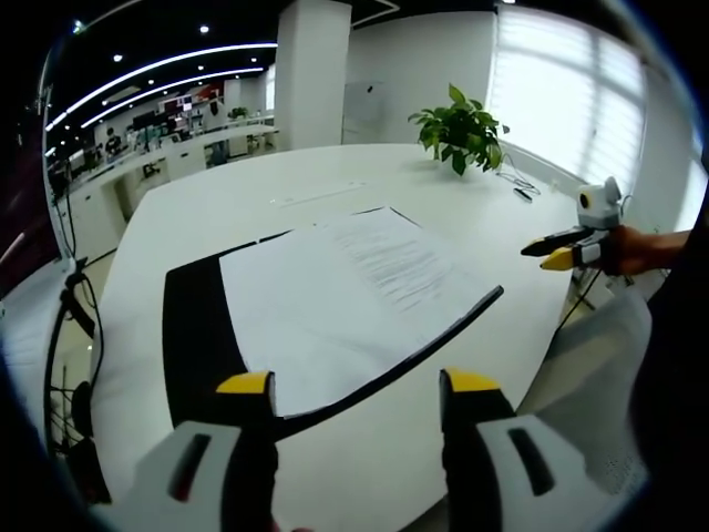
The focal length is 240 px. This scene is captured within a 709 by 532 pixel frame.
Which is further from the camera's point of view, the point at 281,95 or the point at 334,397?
the point at 281,95

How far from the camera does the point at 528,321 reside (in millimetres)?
285

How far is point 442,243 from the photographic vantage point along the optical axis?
1.386 ft

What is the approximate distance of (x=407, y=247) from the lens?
39.8 cm

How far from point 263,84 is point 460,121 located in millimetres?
7243

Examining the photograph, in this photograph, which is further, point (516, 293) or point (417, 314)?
point (516, 293)

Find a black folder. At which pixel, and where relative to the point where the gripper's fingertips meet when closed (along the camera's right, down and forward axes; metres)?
(194, 333), offset (-0.213, 0.027, 0.123)

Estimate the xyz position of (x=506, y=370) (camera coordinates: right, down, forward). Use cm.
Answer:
(18.6, 13.0, 22.6)

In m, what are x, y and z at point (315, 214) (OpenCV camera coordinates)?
(-0.090, -0.112, 0.488)

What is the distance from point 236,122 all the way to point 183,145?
2.629 meters

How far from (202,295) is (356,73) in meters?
3.792

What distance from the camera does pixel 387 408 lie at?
19.8 cm

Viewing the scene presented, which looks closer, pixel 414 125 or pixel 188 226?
pixel 188 226

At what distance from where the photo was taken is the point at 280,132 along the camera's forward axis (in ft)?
8.436

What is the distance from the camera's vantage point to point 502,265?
1.295ft

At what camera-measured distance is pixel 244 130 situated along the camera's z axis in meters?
2.137

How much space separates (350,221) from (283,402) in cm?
35.4

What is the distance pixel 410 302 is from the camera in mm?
299
